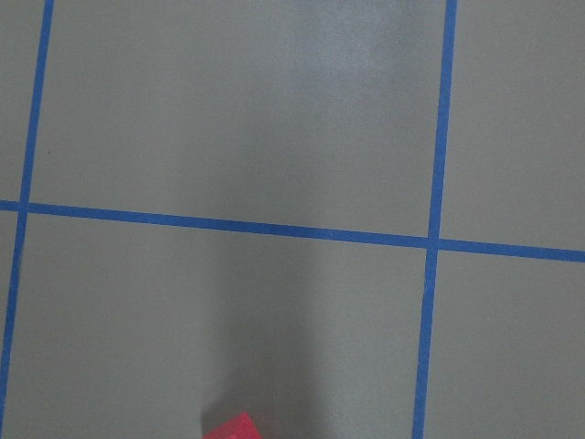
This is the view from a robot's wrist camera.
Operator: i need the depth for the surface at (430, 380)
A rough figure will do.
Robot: 0.39 metres
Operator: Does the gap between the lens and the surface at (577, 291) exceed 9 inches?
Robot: yes
